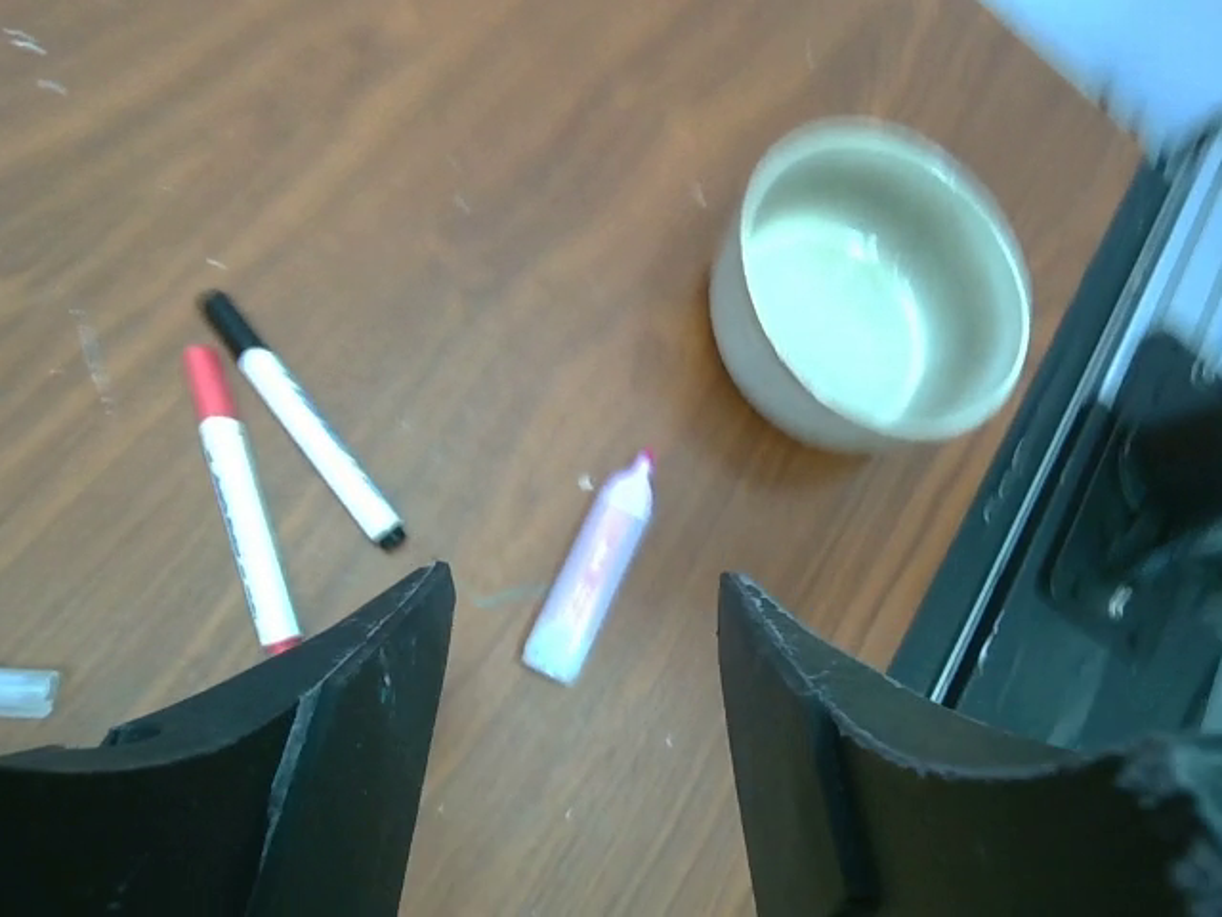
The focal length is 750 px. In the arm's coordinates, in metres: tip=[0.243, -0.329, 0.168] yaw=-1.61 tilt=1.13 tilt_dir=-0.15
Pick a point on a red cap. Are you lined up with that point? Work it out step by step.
Red cap: pixel (205, 373)
Where the gripper would land, going straight down: (505, 633)
Error right in the image ≈ -0.118 m
Error up in the image ≈ 0.093 m
Image right, in the arm's axes = (cos(yaw), sin(yaw)) = (cos(-1.61), sin(-1.61)) = (-0.039, -0.999)
Image up, in the arm's axes = (-sin(yaw), cos(yaw)) = (0.999, -0.039)
Move = error right * image right + error up * image up = -0.118 * (-0.039, -0.999) + 0.093 * (0.999, -0.039) = (0.098, 0.114) m
Target = tip + move = (0.243, -0.329) + (0.098, 0.114) = (0.341, -0.215) m
Length of the move = sqrt(0.098^2 + 0.114^2) = 0.150 m
Lined up (within 0.02 m)? 0.150 >= 0.02, so no
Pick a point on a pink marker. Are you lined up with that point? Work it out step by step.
Pink marker: pixel (608, 539)
Where the gripper would land, going straight down: (505, 633)
Error right in the image ≈ 0.041 m
Error up in the image ≈ 0.039 m
Image right, in the arm's axes = (cos(yaw), sin(yaw)) = (cos(-1.61), sin(-1.61)) = (-0.039, -0.999)
Image up, in the arm's axes = (-sin(yaw), cos(yaw)) = (0.999, -0.039)
Move = error right * image right + error up * image up = 0.041 * (-0.039, -0.999) + 0.039 * (0.999, -0.039) = (0.037, -0.042) m
Target = tip + move = (0.243, -0.329) + (0.037, -0.042) = (0.280, -0.371) m
Length of the move = sqrt(0.037^2 + (-0.042)^2) = 0.056 m
Lined up (within 0.02 m)? 0.056 >= 0.02, so no
